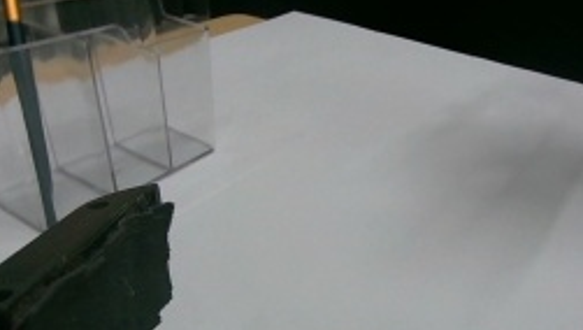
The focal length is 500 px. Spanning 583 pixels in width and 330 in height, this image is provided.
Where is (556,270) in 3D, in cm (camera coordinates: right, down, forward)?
(15.0, 6.0, 26.6)

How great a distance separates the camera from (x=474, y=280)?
0.259 meters

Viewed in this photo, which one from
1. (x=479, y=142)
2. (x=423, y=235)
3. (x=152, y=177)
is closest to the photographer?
(x=423, y=235)

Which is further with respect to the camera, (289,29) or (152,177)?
(289,29)

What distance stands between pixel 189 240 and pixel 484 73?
38.8 cm

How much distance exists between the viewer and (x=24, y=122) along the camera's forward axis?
0.256 m

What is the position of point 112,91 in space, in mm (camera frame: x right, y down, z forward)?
(-94, -39, 287)

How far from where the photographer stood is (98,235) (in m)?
0.078

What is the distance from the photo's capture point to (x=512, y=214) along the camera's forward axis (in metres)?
0.312

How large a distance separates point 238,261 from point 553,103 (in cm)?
37.0

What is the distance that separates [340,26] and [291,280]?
0.462 meters

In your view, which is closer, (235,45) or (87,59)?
(87,59)

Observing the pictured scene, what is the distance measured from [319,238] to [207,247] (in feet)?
0.203

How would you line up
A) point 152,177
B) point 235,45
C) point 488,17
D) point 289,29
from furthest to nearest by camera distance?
point 488,17, point 289,29, point 235,45, point 152,177

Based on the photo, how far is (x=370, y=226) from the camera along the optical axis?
29.8 cm

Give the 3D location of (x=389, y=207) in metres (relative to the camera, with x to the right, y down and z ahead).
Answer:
(0.063, 0.028, 0.316)

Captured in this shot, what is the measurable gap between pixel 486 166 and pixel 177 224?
0.735 feet

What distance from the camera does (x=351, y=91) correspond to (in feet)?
1.561

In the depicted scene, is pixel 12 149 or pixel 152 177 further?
pixel 152 177

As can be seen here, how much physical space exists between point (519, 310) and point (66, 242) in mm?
230

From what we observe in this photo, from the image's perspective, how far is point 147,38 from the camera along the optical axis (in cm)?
35.0

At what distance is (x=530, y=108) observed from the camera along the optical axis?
0.461 meters

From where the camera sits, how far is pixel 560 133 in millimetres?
415
